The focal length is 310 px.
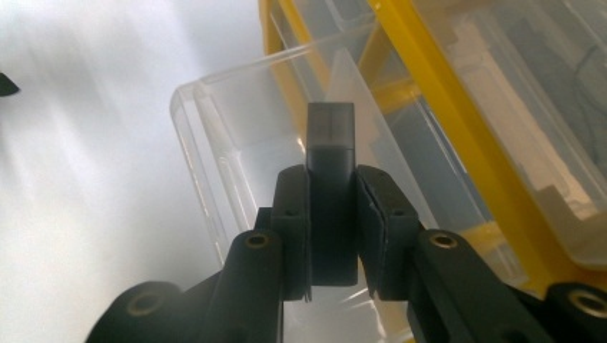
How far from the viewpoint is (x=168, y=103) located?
1.097 feet

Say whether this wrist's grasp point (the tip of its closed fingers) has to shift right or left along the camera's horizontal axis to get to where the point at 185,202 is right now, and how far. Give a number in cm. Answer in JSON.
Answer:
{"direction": "left", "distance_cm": 12.4}

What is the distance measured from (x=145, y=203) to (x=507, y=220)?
0.298 metres

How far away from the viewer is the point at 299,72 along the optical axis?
14.8cm

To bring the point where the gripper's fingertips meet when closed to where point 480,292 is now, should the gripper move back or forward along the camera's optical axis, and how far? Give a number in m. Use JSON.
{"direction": "back", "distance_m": 0.060}

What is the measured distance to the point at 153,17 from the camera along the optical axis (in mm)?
365

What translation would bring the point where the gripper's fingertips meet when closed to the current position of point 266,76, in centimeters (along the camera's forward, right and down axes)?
(2.8, -2.5, -4.9)

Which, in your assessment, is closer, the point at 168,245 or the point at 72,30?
the point at 168,245

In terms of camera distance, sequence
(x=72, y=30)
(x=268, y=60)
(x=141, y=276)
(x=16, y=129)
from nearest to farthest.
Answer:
(x=268, y=60), (x=141, y=276), (x=16, y=129), (x=72, y=30)

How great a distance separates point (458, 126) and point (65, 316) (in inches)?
13.38

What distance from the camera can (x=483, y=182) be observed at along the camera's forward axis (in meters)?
0.109

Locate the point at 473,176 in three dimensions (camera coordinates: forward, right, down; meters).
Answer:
(0.112, 0.061, 0.002)

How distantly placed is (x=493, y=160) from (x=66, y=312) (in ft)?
1.127

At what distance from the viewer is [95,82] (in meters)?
0.335

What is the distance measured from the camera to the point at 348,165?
93 millimetres

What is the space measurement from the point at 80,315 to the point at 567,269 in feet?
1.122

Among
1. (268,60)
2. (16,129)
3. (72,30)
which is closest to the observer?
(268,60)

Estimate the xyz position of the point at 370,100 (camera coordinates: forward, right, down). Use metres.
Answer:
(0.135, 0.029, -0.031)

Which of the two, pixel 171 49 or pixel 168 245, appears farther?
pixel 171 49

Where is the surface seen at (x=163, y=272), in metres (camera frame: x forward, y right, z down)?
(0.286, -0.128, 0.094)

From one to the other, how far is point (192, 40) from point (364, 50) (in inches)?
10.95

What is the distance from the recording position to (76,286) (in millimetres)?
277

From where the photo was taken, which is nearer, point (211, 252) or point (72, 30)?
point (211, 252)

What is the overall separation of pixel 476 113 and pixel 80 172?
344 millimetres

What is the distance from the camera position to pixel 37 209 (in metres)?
0.293

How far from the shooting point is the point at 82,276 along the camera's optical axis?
0.280m

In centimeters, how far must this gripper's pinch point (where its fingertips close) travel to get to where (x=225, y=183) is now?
21.9
